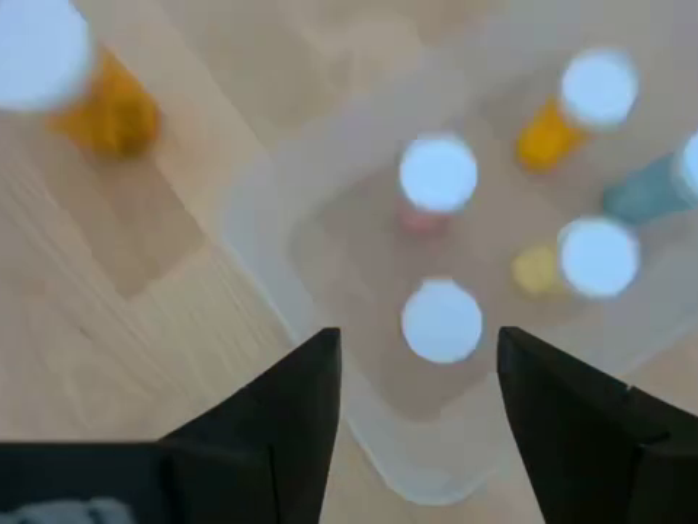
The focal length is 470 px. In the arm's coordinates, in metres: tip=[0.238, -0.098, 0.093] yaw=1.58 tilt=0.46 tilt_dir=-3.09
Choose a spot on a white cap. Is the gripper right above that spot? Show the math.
White cap: at (444, 319)
Going straight down, the gripper lands at: (408, 335)
Gap right in the image ≈ 0.011 m
Gap up in the image ≈ 0.006 m
Image right, in the arm's axes = (cos(yaw), sin(yaw)) = (cos(1.58), sin(1.58)) = (-0.009, 1.000)
Image up, in the arm's axes = (-sin(yaw), cos(yaw)) = (-1.000, -0.009)
Move = gap right × image right + gap up × image up = 0.011 × (-0.009, 1.000) + 0.006 × (-1.000, -0.009) = (-0.006, 0.011) m
Target = tip + move = (0.238, -0.098) + (-0.006, 0.011) = (0.232, -0.087) m
Distance to move = √((-0.006)² + 0.011²) = 0.013 m
Lined up (within 0.02 m)? 0.013 < 0.02, so yes
